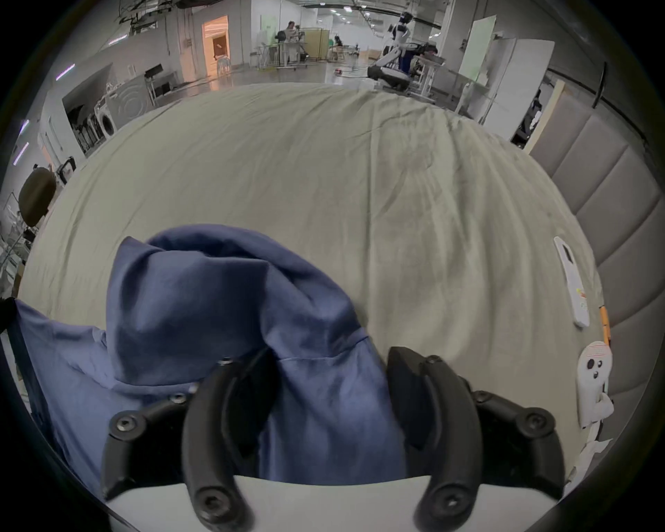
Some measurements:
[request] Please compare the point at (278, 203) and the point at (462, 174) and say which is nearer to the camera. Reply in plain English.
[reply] It's the point at (278, 203).
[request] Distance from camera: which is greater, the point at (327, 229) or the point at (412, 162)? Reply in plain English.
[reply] The point at (412, 162) is farther.
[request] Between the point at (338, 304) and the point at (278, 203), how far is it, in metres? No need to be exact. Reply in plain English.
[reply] About 0.09 m.
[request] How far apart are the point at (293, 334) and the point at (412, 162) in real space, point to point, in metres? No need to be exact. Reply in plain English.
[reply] roughly 0.22 m
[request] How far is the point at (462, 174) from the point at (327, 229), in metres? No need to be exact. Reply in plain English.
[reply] They're about 0.21 m apart.
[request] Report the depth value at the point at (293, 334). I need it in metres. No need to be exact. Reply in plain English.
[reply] About 0.11 m.
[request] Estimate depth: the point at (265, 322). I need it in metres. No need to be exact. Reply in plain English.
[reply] Around 0.11 m.
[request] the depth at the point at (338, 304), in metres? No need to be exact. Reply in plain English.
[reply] Roughly 0.11 m.
